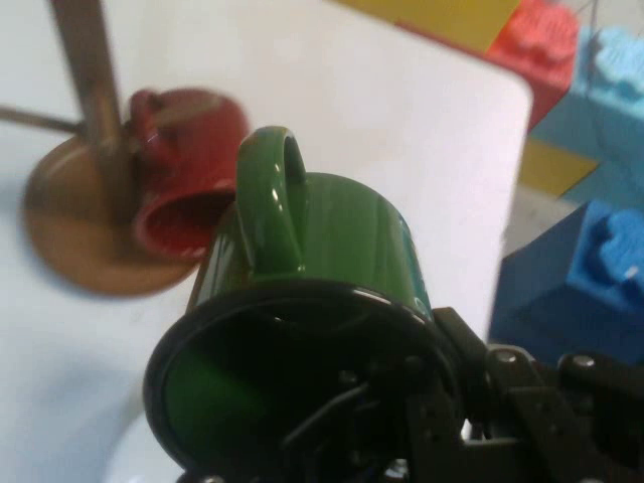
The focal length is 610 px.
Q1. How much larger is the depth of the spot at pixel (553, 288) than that of the spot at pixel (99, 332)? Report lengths in cm.
A1. about 42.7 cm

Q2. What's the camera's distance to the spot at pixel (21, 341)? Report lengths in cm.
A2. about 44.4 cm

Q3. Give me the depth of the spot at pixel (217, 95). Report lengths in cm.
A3. about 42.6 cm

Q4. Depth reading at the spot at pixel (94, 56)? Report lengths in cm.
A4. about 29.6 cm

Q5. Is it the case that the spot at pixel (560, 290) lies farther from the camera than the spot at pixel (571, 17)? (yes/no)
A5. no

Q6. If you measured straight from the spot at pixel (94, 56) to the spot at pixel (217, 95) with a ruler, what would you get? Report lengths in cm.
A6. about 13.6 cm

Q7. How much distance lies between the spot at pixel (553, 288) and the spot at pixel (99, 332), point to point? Report lengths in cm.
A7. about 65.7 cm

